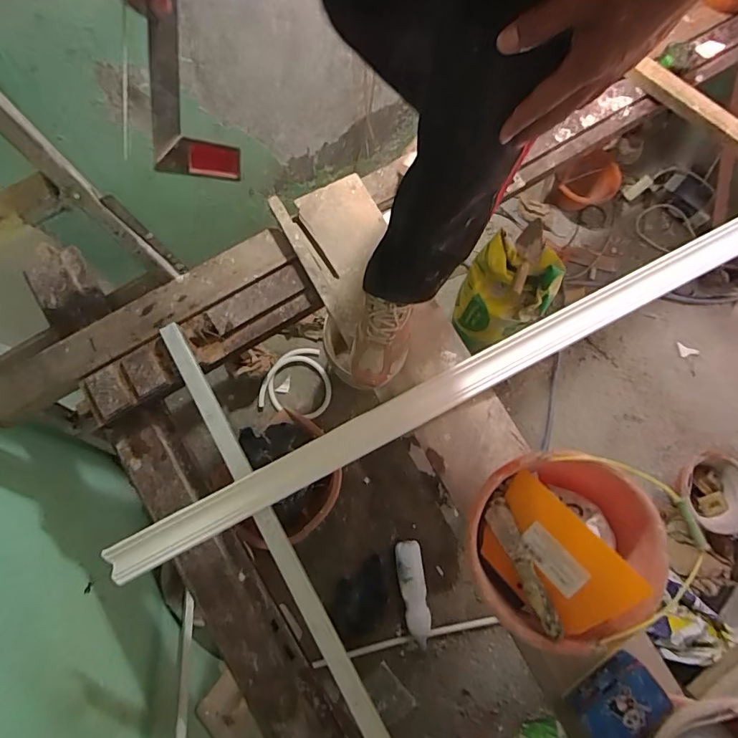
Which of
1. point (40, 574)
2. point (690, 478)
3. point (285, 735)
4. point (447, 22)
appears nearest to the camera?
point (447, 22)

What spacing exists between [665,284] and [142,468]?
1.15 metres

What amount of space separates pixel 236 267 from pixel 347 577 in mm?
1139

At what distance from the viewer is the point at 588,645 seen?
62.4cm

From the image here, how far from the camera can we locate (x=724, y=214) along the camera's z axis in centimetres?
170.1

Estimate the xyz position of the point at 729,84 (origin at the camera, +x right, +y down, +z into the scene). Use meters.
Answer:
(1.148, -0.908, 1.439)

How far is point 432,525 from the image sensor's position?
157.6cm

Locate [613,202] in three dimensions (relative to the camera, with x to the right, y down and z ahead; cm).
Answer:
(102.5, -69.8, 189.1)

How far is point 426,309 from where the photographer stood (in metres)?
0.95

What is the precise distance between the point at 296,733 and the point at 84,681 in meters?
0.45

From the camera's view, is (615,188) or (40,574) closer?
(40,574)

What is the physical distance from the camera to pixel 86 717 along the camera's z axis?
0.89 meters

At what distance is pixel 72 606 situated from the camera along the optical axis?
3.396 ft

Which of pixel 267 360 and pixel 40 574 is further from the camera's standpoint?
pixel 267 360

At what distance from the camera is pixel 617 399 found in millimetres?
1706

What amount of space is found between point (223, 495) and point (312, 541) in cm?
83.9

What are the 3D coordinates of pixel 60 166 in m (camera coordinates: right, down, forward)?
(-0.514, -0.337, 0.752)

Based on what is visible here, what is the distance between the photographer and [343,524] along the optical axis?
1621mm

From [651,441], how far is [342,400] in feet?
3.71

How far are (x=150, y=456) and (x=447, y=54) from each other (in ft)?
2.95

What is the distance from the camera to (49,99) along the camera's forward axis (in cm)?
88.1

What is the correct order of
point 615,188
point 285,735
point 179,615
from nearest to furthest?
point 285,735
point 179,615
point 615,188

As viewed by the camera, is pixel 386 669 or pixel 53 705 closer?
pixel 53 705
